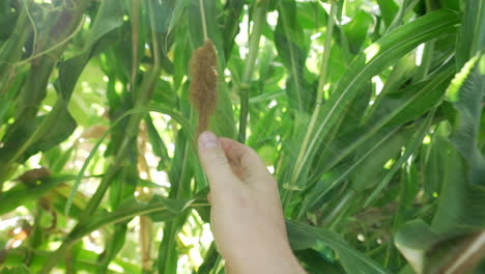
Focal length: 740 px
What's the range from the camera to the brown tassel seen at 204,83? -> 38.7 inches
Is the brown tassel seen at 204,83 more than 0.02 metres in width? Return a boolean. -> True
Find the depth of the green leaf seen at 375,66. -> 40.5 inches
